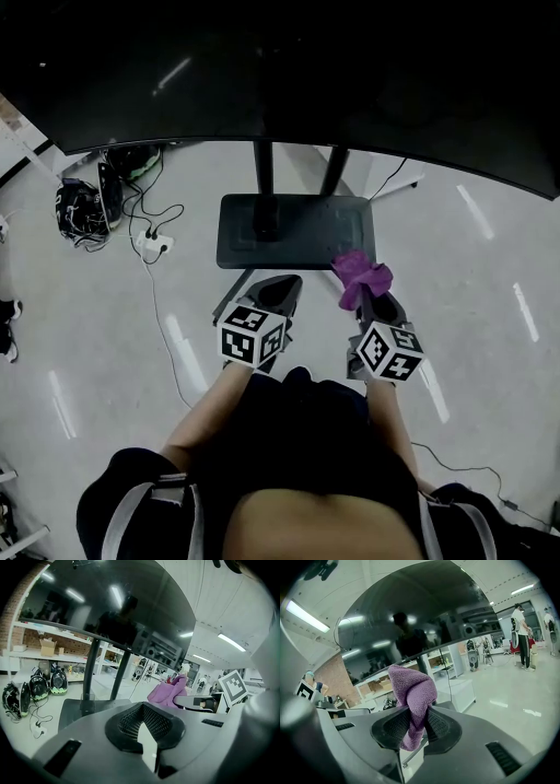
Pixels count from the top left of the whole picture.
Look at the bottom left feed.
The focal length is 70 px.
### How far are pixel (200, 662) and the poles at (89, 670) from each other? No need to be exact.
In the real scene, pixel (200, 662) and the poles at (89, 670) are separated by 6548 millimetres, point to point.

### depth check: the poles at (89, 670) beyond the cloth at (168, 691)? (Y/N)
Y.

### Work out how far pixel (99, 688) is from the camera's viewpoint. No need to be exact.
Relative to the camera, pixel (99, 688) sits at a depth of 1250 millimetres.

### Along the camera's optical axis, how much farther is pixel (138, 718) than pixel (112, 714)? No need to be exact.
Measured from the camera, pixel (138, 718) sits behind pixel (112, 714) by 23 millimetres.

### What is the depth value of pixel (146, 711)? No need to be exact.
In camera coordinates, pixel (146, 711) has a depth of 92 millimetres.

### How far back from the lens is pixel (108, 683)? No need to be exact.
Seen from the camera, pixel (108, 683) lies at a depth of 1590 millimetres.

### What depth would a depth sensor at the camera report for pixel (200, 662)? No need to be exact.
The z-distance from the camera to pixel (200, 662) is 4339 millimetres.

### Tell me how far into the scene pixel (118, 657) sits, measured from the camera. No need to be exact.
Pixel (118, 657) appears at a camera distance of 2723 millimetres.

